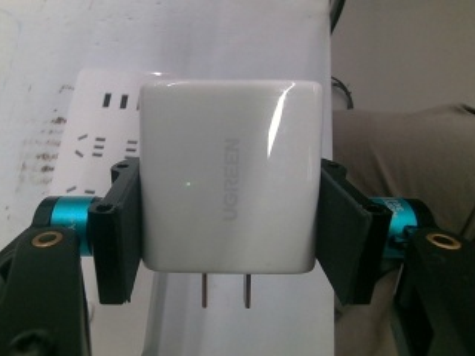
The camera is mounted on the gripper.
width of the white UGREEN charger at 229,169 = 5 centimeters
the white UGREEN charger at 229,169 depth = 9 centimeters
